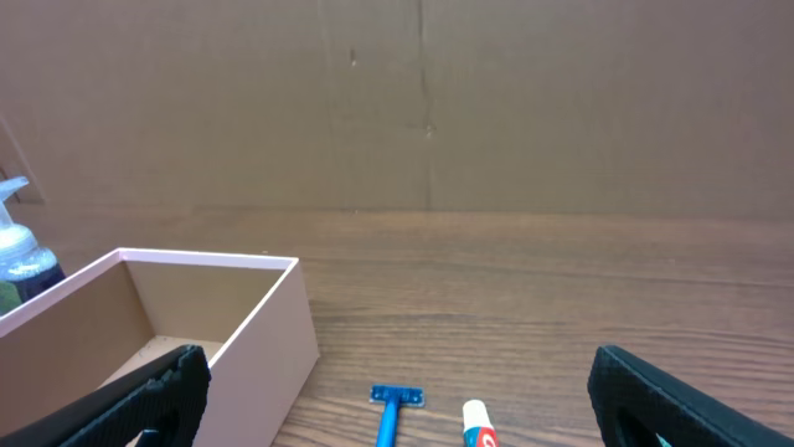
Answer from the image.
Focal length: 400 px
How long is a straight line from the fingertips to the blue razor seen at <398, 396> in cm? 23.8
